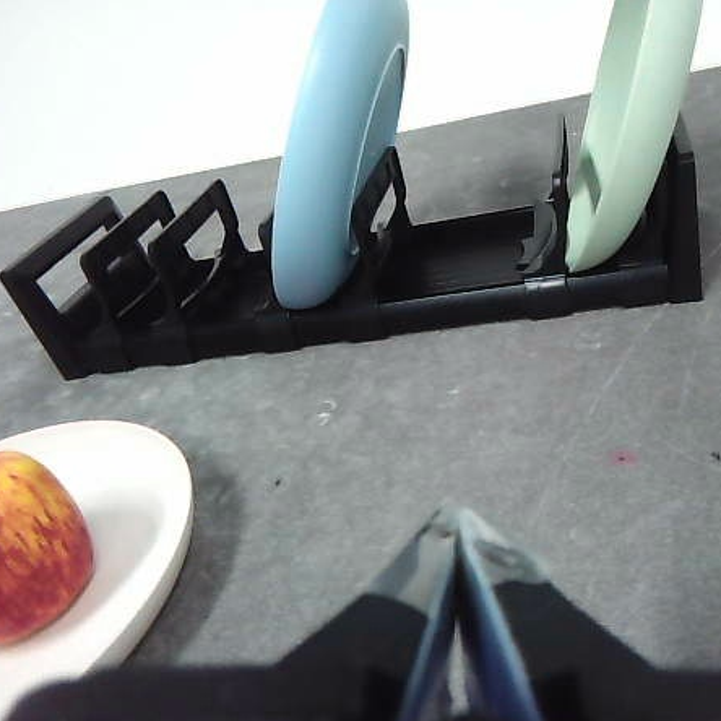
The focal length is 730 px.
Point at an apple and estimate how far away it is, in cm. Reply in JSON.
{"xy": [0, 549], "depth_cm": 26.6}
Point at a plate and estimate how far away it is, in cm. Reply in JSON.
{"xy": [146, 515], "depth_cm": 33.7}
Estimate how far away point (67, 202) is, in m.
0.83
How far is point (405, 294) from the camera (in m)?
0.45
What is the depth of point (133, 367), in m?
0.46
